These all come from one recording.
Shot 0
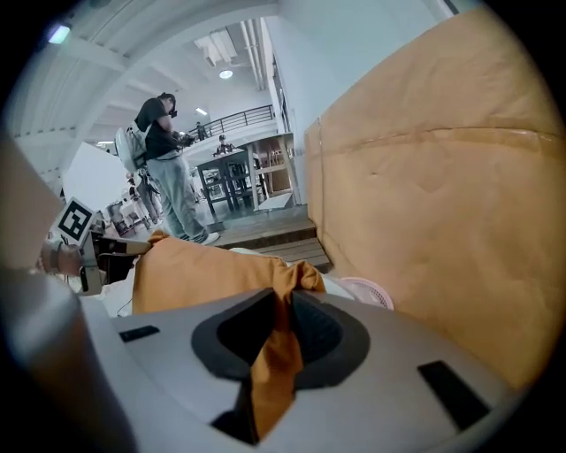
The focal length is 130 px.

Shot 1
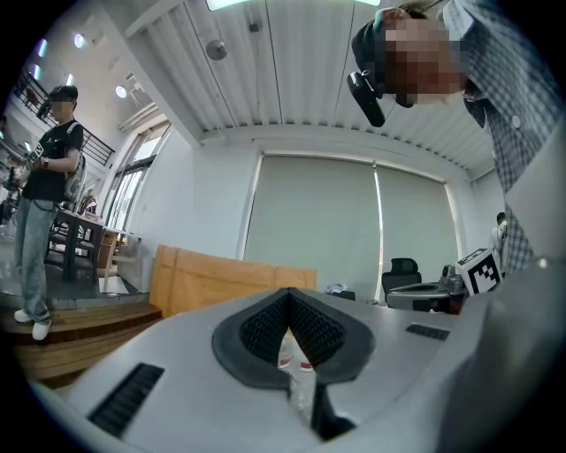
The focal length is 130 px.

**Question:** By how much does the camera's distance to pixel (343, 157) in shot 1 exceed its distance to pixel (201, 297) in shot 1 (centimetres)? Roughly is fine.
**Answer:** 55

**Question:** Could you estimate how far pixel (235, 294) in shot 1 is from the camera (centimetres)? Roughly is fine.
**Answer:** 121

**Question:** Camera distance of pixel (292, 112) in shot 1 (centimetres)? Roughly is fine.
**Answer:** 149

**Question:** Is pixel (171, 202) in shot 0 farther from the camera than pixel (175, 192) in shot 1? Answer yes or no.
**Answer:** No.

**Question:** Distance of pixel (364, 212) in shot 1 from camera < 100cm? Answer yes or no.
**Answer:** No.

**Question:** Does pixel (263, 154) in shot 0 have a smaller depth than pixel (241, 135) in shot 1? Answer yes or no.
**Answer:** No.

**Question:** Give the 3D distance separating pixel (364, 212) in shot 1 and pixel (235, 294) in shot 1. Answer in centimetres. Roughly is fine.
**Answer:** 180

